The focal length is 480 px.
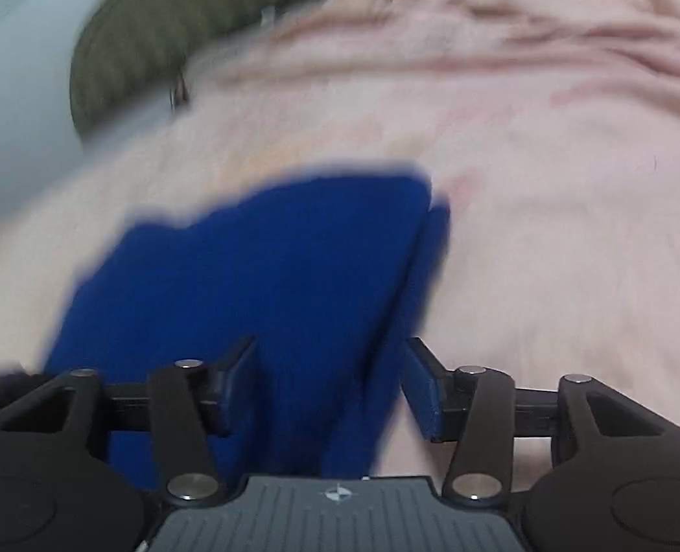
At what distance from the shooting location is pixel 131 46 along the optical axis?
1295mm

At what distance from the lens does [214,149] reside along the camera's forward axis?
496mm

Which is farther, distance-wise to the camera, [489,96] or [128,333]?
[489,96]

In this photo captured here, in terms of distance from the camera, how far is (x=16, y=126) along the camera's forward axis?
4.277ft

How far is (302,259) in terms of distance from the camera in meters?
0.233

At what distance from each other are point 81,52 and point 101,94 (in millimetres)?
160

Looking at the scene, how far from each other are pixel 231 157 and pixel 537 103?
28.4cm

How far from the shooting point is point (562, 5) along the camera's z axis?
0.332 meters

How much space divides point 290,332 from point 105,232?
356 mm

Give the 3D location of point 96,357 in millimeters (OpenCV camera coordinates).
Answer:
(-128, 45, 233)

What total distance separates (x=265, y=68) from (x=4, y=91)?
125.4 cm

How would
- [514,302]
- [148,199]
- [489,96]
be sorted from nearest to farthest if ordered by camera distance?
1. [514,302]
2. [489,96]
3. [148,199]

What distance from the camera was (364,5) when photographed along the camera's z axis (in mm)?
546

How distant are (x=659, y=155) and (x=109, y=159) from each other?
2.374 ft

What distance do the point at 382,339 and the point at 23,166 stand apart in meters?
1.667

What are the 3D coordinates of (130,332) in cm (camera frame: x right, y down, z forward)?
(-11.1, 3.1, 24.1)

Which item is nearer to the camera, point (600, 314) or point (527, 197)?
point (600, 314)

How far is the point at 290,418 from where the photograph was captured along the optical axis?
16.5 centimetres

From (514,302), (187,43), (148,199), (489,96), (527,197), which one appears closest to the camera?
(514,302)

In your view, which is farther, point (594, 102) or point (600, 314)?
point (594, 102)

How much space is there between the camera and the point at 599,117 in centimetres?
24.3

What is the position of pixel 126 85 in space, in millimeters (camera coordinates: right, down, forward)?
(-683, -593, 1352)

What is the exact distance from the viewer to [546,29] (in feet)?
1.033
